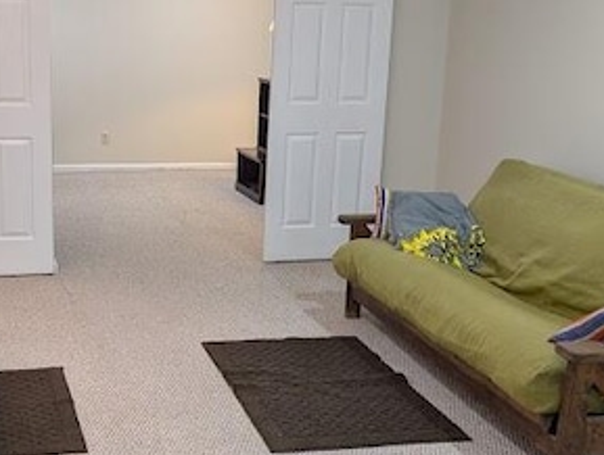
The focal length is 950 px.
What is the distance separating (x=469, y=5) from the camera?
594 centimetres

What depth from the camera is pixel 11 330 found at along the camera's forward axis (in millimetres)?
4475

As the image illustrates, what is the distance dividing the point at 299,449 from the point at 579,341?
103 centimetres

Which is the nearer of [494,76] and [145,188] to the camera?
[494,76]

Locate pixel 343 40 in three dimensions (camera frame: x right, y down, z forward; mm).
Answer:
(244, -1138, 5899)

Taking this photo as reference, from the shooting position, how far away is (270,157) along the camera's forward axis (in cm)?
589

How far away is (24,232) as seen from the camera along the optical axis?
17.7ft

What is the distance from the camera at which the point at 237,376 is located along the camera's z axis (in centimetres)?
406

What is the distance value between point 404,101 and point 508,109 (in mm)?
843

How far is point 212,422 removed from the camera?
3607 millimetres

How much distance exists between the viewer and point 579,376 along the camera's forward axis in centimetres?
310

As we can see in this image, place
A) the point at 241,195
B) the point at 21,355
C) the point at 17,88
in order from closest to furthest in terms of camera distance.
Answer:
the point at 21,355
the point at 17,88
the point at 241,195

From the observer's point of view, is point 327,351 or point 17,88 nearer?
point 327,351

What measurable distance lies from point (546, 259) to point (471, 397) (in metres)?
0.68

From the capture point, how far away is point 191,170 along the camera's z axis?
9.18 metres

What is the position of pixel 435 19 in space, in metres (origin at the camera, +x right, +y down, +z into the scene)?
(0.82, -1.30, 6.14)

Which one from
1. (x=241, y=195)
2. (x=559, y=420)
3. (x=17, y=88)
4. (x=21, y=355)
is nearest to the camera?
(x=559, y=420)

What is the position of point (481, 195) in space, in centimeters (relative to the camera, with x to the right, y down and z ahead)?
(89, -16, 495)

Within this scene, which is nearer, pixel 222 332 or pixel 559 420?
pixel 559 420

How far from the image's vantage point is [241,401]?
12.5 feet

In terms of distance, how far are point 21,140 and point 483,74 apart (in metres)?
2.73

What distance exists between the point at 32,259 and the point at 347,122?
83.5 inches

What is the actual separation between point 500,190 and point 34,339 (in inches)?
93.6
